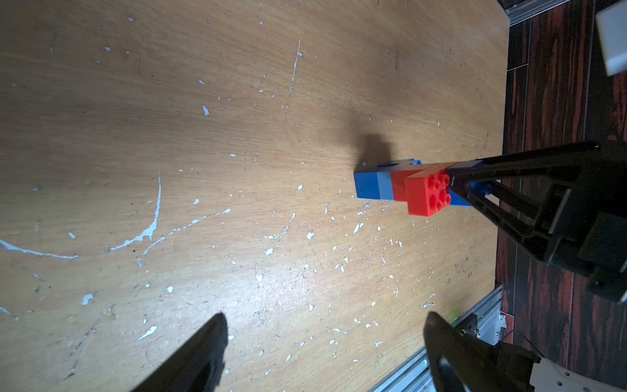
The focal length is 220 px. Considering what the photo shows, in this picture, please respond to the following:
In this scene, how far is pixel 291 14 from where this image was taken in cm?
22.5

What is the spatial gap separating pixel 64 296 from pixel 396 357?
42.6 cm

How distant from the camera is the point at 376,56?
0.30 meters

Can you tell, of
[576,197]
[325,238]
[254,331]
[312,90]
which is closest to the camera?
[576,197]

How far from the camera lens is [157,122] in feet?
0.54

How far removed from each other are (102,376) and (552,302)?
3.063 feet

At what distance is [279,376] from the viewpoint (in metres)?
0.24

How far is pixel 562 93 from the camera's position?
57.6 centimetres

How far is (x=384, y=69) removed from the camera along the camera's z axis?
0.32 m

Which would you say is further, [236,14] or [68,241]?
[236,14]

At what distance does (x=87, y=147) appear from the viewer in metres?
0.14

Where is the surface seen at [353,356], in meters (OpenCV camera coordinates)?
(0.047, 0.210, 0.311)

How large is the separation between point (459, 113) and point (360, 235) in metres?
0.36

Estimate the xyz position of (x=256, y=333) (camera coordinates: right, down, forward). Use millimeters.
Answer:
(-65, 129, 224)

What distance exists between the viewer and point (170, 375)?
6.2 centimetres

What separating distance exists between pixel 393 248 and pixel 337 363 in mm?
173

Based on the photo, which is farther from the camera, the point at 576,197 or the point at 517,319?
the point at 517,319

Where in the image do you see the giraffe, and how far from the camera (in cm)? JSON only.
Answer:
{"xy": [407, 189], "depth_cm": 20.6}
